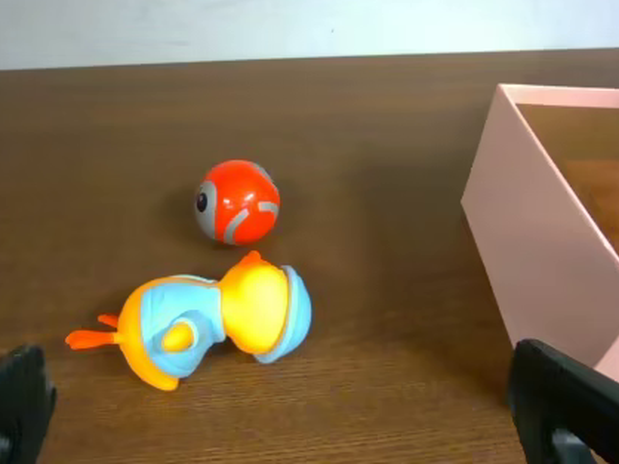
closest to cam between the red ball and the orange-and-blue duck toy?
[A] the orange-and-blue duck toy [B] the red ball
A

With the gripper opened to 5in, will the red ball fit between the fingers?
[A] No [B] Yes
B

